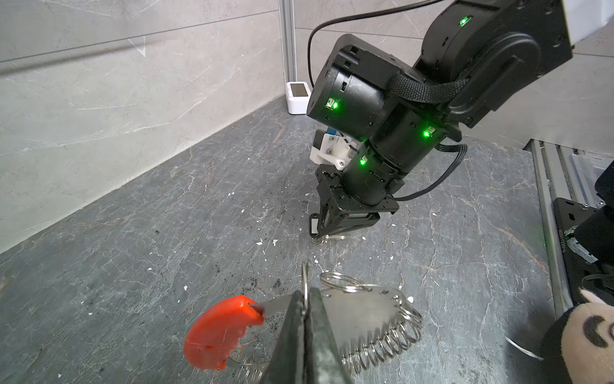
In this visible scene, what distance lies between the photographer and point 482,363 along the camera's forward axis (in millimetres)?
230

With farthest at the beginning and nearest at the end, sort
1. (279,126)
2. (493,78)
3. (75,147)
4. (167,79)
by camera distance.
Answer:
(279,126) → (167,79) → (75,147) → (493,78)

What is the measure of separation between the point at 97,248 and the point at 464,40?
1.711 feet

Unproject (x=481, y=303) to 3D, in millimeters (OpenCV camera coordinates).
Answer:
(222, 142, 272)

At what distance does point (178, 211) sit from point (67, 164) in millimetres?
216

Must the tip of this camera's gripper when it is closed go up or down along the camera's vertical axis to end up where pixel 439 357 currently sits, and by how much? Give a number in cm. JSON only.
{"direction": "down", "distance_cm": 12.8}

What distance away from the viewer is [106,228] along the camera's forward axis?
377 millimetres

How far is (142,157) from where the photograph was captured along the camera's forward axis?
490mm

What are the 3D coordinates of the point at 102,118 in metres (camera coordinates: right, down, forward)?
(-0.396, -0.116, 0.416)

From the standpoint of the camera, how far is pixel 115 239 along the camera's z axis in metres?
0.360

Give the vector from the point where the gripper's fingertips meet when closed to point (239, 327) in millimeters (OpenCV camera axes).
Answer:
(-35, 20, 17)

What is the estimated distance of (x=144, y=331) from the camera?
0.263 metres

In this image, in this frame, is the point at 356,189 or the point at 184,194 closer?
the point at 356,189

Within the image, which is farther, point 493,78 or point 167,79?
point 167,79

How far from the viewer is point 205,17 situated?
0.516 metres

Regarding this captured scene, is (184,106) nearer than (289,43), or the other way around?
(184,106)

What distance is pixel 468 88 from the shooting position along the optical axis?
14.4cm

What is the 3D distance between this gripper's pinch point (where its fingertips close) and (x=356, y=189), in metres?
0.156

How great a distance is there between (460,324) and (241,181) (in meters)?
0.409

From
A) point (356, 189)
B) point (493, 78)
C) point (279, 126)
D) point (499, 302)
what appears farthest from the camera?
point (279, 126)

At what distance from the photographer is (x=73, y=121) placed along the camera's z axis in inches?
15.10

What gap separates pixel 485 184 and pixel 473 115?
357 millimetres

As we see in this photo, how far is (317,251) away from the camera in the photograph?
332 millimetres

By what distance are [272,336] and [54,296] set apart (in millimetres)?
311

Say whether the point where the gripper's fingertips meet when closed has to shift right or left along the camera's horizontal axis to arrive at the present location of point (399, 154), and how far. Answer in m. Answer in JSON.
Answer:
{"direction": "right", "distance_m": 0.083}

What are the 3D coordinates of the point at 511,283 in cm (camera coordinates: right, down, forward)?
(27.5, 12.6, 28.9)

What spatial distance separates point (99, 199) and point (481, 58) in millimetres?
606
